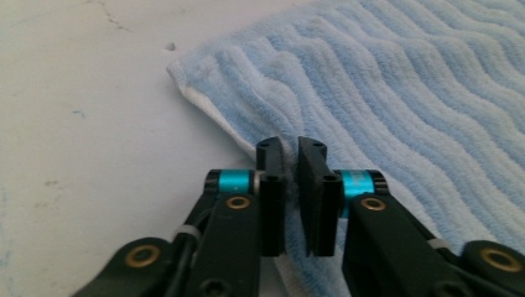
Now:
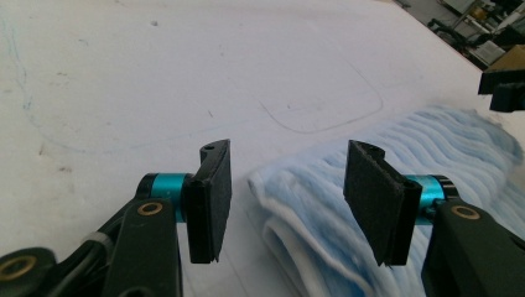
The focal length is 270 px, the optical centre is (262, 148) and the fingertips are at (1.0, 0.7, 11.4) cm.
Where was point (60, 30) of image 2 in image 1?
[49, 104]
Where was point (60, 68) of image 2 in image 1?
[48, 174]
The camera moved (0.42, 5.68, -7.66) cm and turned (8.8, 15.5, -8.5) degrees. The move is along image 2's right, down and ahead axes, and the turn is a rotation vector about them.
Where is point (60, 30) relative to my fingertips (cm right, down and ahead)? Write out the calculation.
Match in image 1: (49, 104)
Lens distortion: small
Corrected for the turn = (49, 104) rotated by (-8.8, -15.5, 8.5) degrees = (-87, 93)
Parallax in x = -87 − 60 = -147 px
Pixels from centre = -87 − 262 = -349 px
Depth = (focal length × move right − pixels from centre × move ahead) / parallax = (270 × 0.42 − (-349) × (-7.66)) / (-147) = (113.4 − 2673.34) / (-147) = -2559.94 / (-147) = 17.4 cm
Right of the camera ≈ -13.2 cm
Down from the camera ≈ -7.7 cm
Offset = (right, down, depth) − fingertips = (-13.2, -7.7, 17.4) − (1.0, 0.7, 11.4) = (-14.2, -8.4, 6.0) cm
Is that point where the fingertips would close? no
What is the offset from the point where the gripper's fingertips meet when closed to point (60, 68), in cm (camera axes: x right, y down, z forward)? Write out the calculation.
Match in image 1: (48, 174)
Lens distortion: small
Corrected for the turn = (48, 174) rotated by (-8.8, -15.5, 8.5) degrees = (-122, 182)
Parallax in x = -122 − 60 = -182 px
Pixels from centre = -122 − 262 = -384 px
Depth = (focal length × move right − pixels from centre × move ahead) / parallax = (270 × 0.42 − (-384) × (-7.66)) / (-182) = (113.4 − 2941.44) / (-182) = -2828.04 / (-182) = 15.5 cm
Right of the camera ≈ -11.8 cm
Down from the camera ≈ -4.7 cm
Offset = (right, down, depth) − fingertips = (-11.8, -4.7, 15.5) − (1.0, 0.7, 11.4) = (-12.8, -5.4, 4.1) cm
Is that point where the fingertips would close? no
